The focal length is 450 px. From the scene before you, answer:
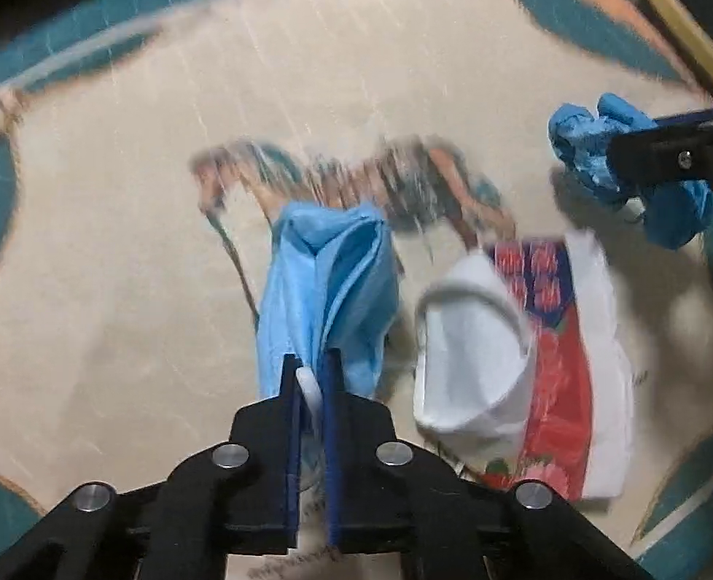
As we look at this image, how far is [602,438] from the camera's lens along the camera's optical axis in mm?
131

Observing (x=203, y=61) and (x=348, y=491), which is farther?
(x=203, y=61)

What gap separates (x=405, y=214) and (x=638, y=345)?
11.4 centimetres

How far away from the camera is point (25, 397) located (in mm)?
141

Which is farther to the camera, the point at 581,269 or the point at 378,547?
the point at 581,269

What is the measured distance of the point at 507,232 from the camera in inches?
6.88

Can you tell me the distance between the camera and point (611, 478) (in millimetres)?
129

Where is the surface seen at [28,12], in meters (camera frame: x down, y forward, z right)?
(-0.476, 0.508, -0.560)

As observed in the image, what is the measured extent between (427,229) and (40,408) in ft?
0.560

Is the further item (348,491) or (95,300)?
(95,300)

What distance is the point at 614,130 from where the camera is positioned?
134 mm

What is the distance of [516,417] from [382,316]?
5.2cm

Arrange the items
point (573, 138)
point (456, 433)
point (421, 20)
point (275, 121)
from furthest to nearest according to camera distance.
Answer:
1. point (421, 20)
2. point (275, 121)
3. point (573, 138)
4. point (456, 433)

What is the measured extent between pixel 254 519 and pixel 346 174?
14.2 centimetres

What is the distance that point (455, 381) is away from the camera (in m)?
0.131

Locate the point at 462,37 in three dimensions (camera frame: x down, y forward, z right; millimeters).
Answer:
(-130, 205, 59)

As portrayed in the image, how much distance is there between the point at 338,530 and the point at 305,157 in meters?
0.149

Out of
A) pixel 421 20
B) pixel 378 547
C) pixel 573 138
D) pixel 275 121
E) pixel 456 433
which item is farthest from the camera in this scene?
pixel 421 20

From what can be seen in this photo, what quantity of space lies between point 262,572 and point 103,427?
78 mm

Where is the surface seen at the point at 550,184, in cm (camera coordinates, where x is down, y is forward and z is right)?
(-4.5, 18.3, 8.7)

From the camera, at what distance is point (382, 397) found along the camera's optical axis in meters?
0.153

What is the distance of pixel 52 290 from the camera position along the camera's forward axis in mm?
156

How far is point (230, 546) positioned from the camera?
0.068 m
